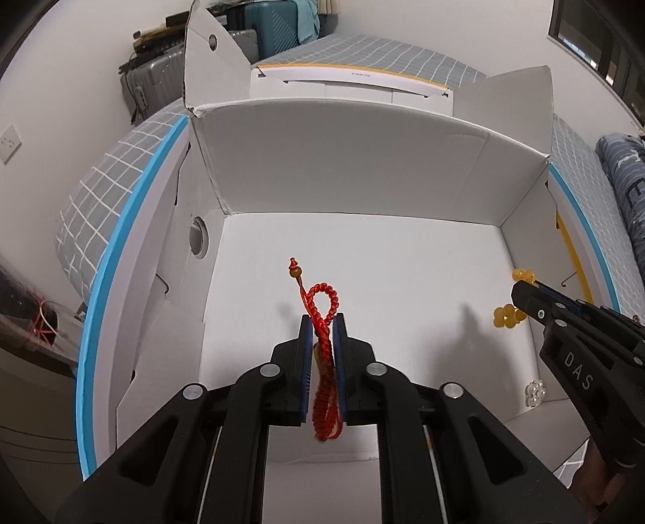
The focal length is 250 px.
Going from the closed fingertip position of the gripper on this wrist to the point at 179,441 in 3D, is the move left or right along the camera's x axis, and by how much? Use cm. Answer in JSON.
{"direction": "left", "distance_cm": 3.6}

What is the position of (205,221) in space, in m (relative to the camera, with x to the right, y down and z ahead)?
(-0.098, -0.037, 0.192)

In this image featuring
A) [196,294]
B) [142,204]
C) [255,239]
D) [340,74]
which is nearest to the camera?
[142,204]

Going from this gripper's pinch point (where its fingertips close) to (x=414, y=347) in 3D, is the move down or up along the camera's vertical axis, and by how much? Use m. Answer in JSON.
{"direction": "down", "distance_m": 0.032}

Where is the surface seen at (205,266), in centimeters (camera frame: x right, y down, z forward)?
(-9.6, 0.1, 19.2)

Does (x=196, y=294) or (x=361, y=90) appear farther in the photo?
(x=361, y=90)

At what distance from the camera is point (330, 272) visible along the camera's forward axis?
212 millimetres

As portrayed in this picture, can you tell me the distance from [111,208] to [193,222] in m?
0.204

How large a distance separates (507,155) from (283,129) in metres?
0.198

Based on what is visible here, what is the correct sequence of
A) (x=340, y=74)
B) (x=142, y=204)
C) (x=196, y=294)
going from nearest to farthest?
(x=142, y=204), (x=196, y=294), (x=340, y=74)

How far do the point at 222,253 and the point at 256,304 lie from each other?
6.0 centimetres

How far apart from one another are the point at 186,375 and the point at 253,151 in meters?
0.174

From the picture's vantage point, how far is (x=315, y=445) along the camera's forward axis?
0.144 metres

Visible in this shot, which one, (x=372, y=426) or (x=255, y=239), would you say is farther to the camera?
(x=255, y=239)

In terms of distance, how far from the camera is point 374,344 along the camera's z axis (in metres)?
0.183

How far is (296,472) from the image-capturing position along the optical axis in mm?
132

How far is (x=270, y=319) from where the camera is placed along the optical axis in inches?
7.47

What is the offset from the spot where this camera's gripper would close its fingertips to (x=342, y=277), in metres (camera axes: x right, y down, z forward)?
(0.018, -0.024, 0.080)

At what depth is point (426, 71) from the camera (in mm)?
615

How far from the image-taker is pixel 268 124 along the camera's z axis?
0.155m

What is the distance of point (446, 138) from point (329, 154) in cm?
9.6

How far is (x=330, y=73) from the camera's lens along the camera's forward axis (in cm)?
30.3

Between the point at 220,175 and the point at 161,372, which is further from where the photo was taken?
the point at 220,175

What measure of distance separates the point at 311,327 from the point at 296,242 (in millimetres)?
124

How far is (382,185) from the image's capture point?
0.685 ft

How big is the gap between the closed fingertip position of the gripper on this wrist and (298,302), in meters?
0.070

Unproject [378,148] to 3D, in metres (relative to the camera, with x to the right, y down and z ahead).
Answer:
(0.045, -0.091, 0.175)
